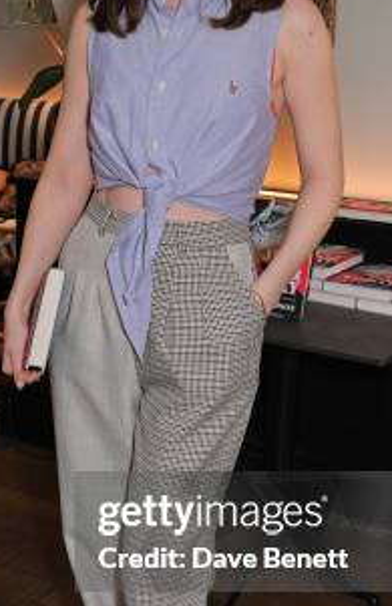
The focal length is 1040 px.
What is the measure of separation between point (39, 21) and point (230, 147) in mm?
2116

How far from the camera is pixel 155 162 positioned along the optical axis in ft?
4.79

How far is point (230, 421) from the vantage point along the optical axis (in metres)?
1.52

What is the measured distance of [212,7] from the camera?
1.46m

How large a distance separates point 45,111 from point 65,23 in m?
1.67

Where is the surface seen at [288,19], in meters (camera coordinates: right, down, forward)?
(0.13, -0.39, 1.45)

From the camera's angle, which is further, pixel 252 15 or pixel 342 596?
pixel 342 596

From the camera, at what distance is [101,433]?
61.9 inches

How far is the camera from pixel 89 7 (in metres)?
1.56

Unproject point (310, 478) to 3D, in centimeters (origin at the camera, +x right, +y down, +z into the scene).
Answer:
(32, 49, 293)

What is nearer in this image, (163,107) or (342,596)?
(163,107)

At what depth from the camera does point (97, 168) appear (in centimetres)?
155

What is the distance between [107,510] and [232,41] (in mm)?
727

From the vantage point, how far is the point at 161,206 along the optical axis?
1.46m

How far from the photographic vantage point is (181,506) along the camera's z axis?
152 centimetres

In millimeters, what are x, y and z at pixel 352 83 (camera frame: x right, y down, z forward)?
(407, -569, 2721)

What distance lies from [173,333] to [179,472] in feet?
0.67

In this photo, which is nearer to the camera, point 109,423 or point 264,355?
point 109,423

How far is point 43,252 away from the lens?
1.63 meters

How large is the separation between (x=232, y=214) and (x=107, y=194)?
0.63 feet

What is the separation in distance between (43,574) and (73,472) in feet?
3.22
